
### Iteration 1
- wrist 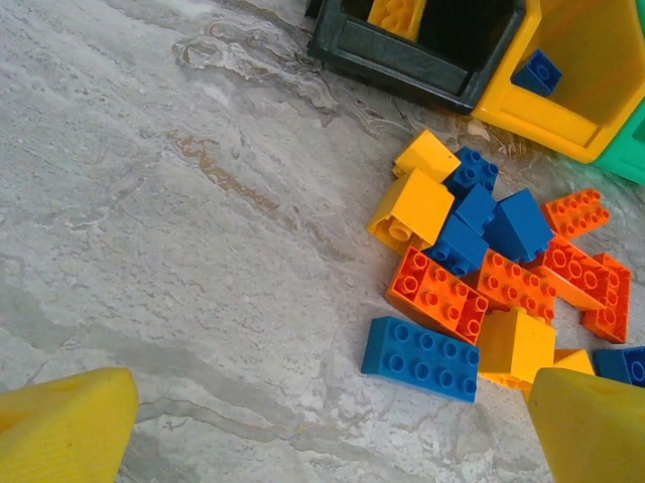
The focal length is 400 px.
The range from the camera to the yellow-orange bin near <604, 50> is 12.3 inches.

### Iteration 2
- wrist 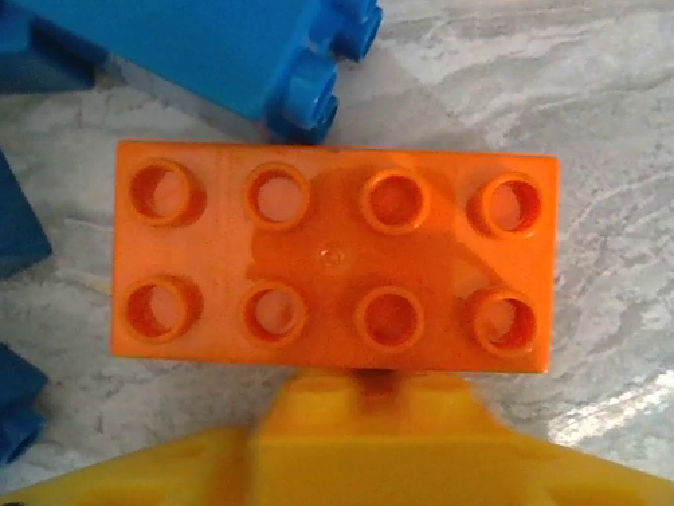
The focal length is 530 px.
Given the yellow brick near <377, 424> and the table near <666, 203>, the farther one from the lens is the table.

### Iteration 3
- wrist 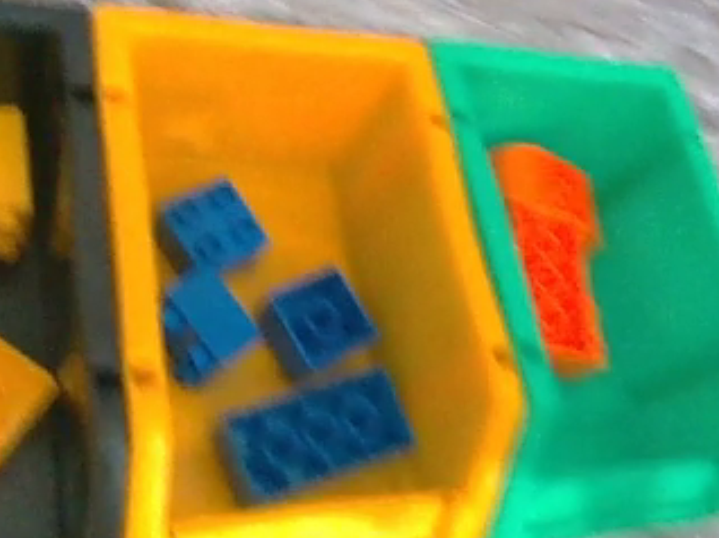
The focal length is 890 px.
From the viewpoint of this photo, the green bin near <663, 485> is 13.1 inches away.
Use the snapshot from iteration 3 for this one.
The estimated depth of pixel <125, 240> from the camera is 9.7 inches.
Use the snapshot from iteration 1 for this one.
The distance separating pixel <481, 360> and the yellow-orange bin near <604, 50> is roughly 10.5 inches.
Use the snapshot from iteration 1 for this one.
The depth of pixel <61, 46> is 8.1 inches.
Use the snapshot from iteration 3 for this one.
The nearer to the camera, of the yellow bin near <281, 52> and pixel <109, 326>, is pixel <109, 326>.
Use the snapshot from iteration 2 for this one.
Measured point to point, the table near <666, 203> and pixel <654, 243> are 0.3 inches apart.
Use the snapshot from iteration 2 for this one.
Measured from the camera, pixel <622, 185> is 3.6 inches away.
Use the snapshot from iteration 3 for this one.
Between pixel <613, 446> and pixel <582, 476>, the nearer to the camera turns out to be pixel <582, 476>.
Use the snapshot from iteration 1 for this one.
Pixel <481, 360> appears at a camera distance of 9.6 inches.
